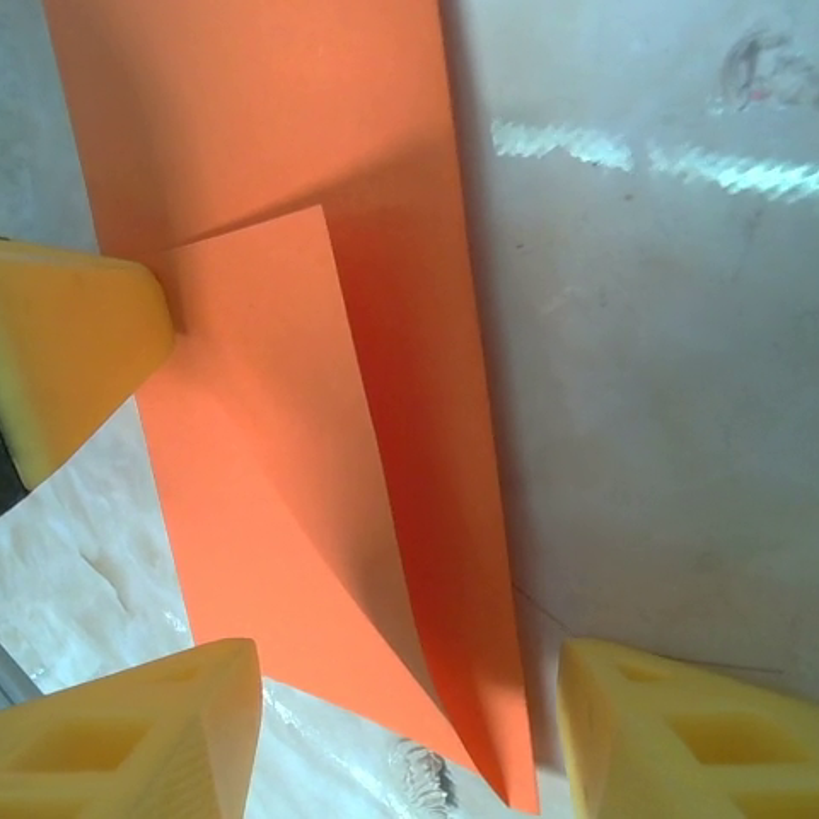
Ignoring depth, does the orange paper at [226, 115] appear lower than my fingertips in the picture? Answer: no
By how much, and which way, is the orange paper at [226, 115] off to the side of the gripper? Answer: 2.9 centimetres left
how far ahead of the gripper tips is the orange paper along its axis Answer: 4.9 centimetres
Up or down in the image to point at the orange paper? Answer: up
